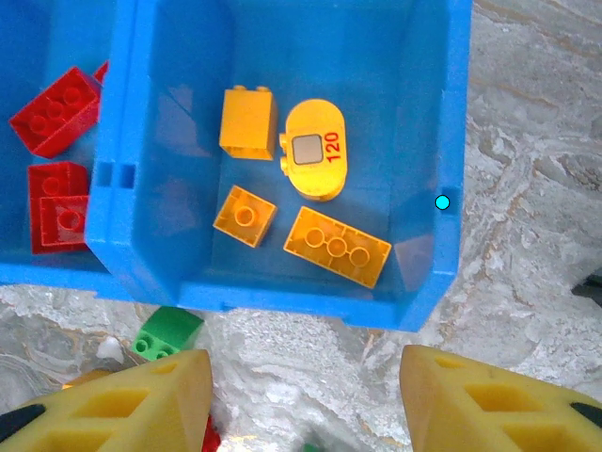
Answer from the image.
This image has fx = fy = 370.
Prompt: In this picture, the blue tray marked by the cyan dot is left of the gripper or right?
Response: Aligning the TCP with the blue tray marked by the cyan dot requires a shift to the right.

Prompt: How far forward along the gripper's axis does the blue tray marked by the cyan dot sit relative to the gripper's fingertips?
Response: The approach-axis offset between the TCP and the blue tray marked by the cyan dot is 7.4 centimeters.

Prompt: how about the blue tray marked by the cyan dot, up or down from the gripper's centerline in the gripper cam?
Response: In the wrist camera frame, the gripper points at the blue tray marked by the cyan dot by going up.

